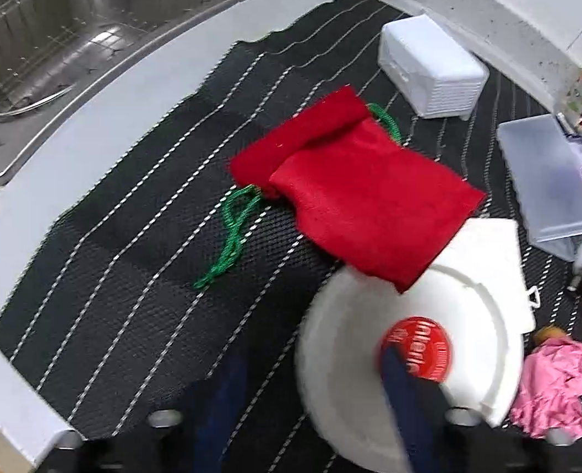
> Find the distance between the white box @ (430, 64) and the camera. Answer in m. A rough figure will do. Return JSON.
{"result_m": 0.18}
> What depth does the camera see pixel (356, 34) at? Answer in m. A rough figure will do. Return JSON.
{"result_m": 0.25}
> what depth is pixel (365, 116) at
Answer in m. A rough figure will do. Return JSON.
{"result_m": 0.17}
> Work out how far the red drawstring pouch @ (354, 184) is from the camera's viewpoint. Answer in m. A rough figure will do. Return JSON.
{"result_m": 0.14}
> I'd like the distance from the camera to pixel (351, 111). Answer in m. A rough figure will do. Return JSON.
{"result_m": 0.16}
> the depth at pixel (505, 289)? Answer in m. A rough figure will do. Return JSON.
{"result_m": 0.14}
